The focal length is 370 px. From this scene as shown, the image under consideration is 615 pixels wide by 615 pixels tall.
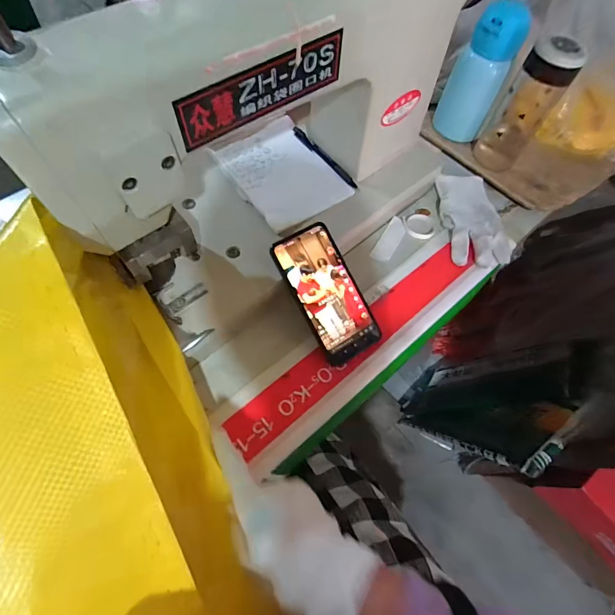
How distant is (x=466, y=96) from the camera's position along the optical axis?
0.571 m

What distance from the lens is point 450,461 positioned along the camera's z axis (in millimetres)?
1116

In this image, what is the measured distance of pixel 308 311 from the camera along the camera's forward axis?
44.2 centimetres

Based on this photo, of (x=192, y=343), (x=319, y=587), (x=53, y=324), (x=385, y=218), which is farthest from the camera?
(x=385, y=218)

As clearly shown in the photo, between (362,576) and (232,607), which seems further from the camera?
(232,607)

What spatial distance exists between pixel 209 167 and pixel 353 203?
20.3cm

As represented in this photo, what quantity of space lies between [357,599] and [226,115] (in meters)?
0.369

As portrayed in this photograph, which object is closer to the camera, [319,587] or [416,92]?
[319,587]

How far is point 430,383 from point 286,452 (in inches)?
33.57

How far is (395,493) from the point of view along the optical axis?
1.072 m

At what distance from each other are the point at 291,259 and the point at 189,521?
284mm

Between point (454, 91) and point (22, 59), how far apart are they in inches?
22.47

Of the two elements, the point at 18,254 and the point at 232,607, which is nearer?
the point at 18,254

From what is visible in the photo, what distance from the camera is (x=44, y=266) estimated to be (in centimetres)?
22.3

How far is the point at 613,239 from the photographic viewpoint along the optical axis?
0.770 meters

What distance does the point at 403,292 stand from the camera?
0.498 metres

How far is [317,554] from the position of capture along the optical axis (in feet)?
0.883

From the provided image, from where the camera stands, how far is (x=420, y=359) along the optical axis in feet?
4.069

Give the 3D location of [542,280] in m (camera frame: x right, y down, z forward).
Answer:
(0.614, -0.069, 0.967)

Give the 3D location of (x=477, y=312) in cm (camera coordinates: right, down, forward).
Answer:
(54.0, 1.6, 117.8)

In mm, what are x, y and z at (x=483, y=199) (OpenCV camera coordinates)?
(274, -168, 575)

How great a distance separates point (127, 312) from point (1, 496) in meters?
0.226

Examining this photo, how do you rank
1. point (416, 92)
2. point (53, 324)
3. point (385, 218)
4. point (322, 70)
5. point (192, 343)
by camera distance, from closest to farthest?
point (53, 324) → point (322, 70) → point (192, 343) → point (416, 92) → point (385, 218)
